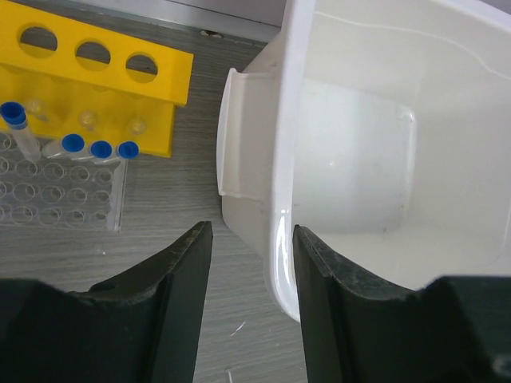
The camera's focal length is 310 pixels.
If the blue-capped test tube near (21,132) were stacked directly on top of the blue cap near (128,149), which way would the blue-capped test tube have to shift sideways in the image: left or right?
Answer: Right
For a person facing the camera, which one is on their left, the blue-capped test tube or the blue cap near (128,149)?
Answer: The blue cap
